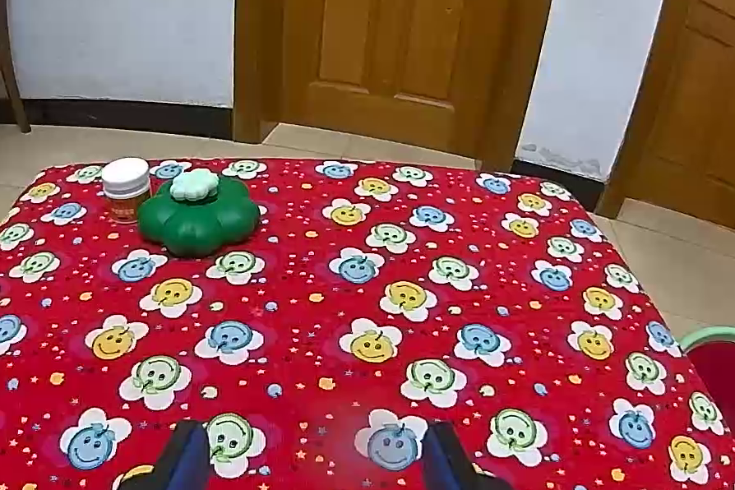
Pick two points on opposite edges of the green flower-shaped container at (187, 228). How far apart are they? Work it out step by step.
True span: about 9.4 cm
Edges: (138, 222), (259, 213)
Span in pixels = sqrt((259 - 138)^2 + (222 - 213)^2) = 121 px
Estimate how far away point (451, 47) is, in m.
1.55
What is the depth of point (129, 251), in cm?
36.5
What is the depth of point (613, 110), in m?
1.35
